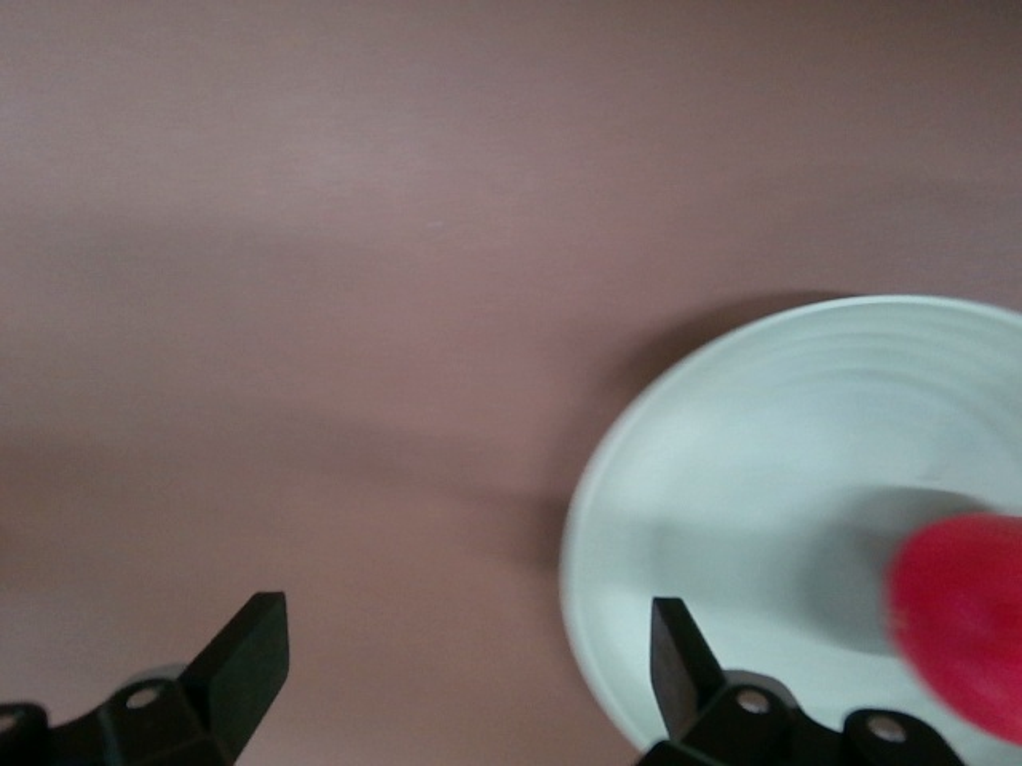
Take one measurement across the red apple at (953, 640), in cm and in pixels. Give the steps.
Physical span ≈ 6.6 cm
Opposite edges: (953, 517), (953, 709)
Apparent span = 709 - 517 = 192 px
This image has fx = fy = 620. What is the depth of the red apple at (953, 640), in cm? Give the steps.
Depth = focal length × physical span / apparent span = 620 × 6.6 / 192 = 21.3 cm
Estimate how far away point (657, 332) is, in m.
0.252
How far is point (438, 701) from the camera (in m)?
0.305
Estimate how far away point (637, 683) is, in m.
0.270
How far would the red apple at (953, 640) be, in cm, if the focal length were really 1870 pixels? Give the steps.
Depth = focal length × physical span / apparent span = 1870 × 6.6 / 192 = 64.3 cm
